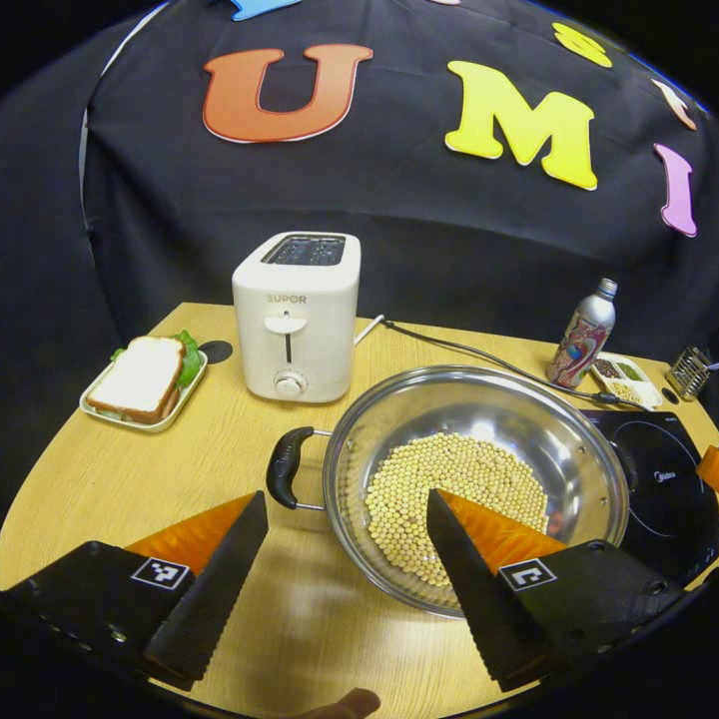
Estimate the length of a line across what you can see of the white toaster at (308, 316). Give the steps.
Actual size: about 10.9 cm
Endpoints: (236, 313), (355, 319)
Size in pixels = sqrt((355 - 236)^2 + (319 - 313)^2) = 119 px
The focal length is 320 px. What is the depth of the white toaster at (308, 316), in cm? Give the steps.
Depth = focal length * actual size / size in pixels = 320 * 10.9 / 119 = 29.3 cm
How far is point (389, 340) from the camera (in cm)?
46.3
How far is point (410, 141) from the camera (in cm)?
41.1
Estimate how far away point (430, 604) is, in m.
0.125
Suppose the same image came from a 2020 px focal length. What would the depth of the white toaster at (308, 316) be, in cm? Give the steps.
Depth = focal length * actual size / size in pixels = 2020 * 10.9 / 119 = 185.0 cm
